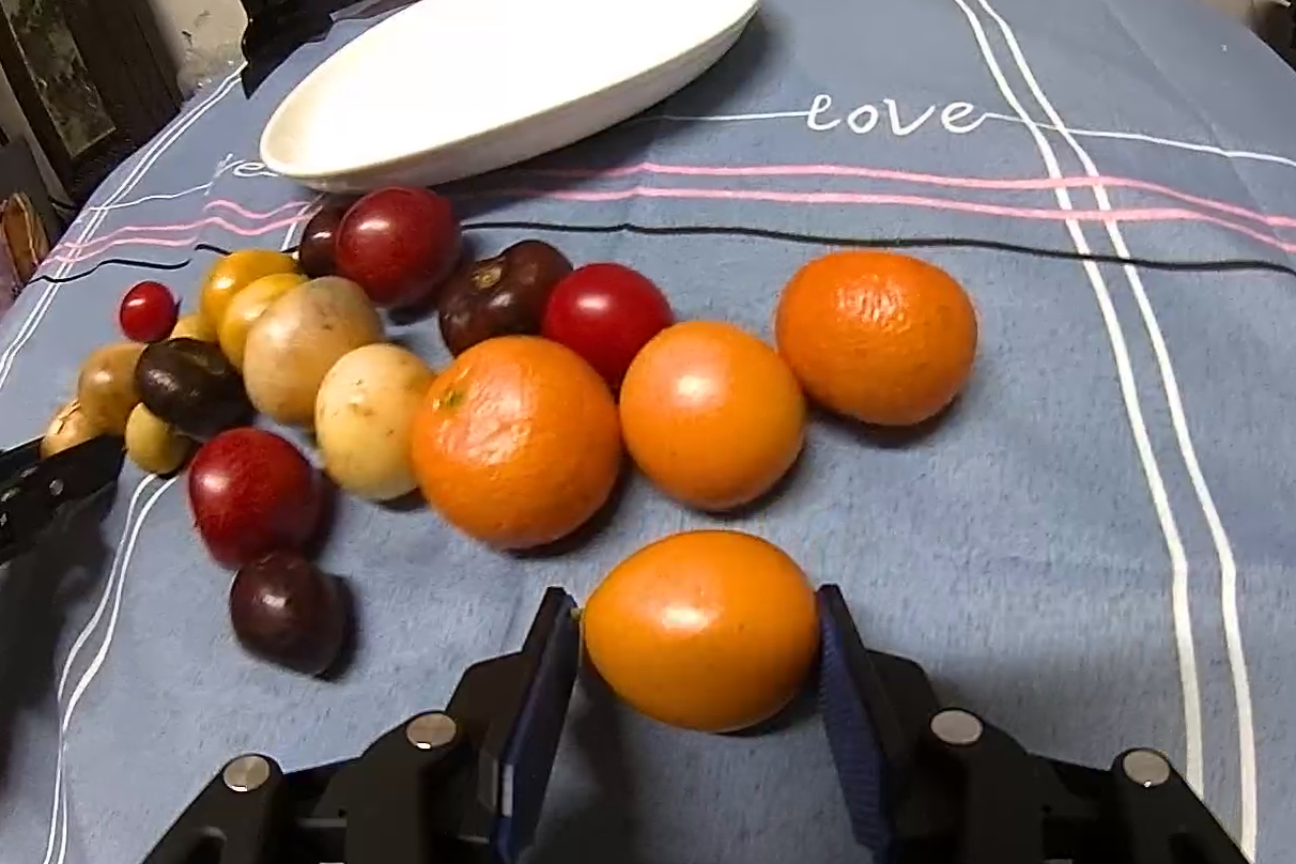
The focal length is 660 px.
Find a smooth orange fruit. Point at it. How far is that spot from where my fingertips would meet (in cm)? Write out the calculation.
Where the fingertips would meet: at (702, 619), depth ≈ 12.9 cm
Smooth orange fruit: at (699, 630), depth ≈ 9.7 cm
Forward = object depth - fingertip depth = 9.7 - 12.9 = -3.2 cm
Right of the fingertips ≈ -0.1 cm
Down from the fingertips ≈ -0.7 cm
Total distance = √(forward² + right² + down²) = √((-3.2)² + (-0.1)² + (-0.7)²) = 3.3 cm
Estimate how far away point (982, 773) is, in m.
0.07
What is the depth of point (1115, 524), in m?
0.12
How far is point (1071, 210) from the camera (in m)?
0.17
